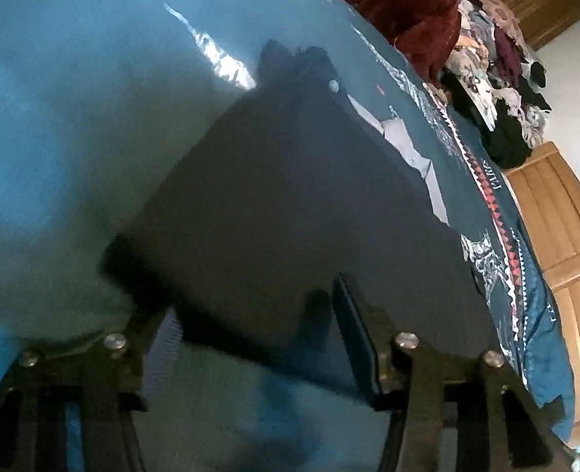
Which sits in front relative to the camera, the teal bedspread located at [10, 85] or the spot at [402, 45]? -> the teal bedspread located at [10, 85]
What is the direct line distance between the dark navy garment located at [289, 197] and the dark red garment located at [400, 0] (centimeters)? -> 143.2 cm
Guess how far the dark red garment located at [400, 0] is from the lens. In centimeters, please. -> 102.8 cm
Which of the dark navy garment located at [289, 197] and the spot at [373, 271] is the camera farther from? -> the spot at [373, 271]
Range to the spot at [285, 331] (centimeters)? -> 11.4 cm
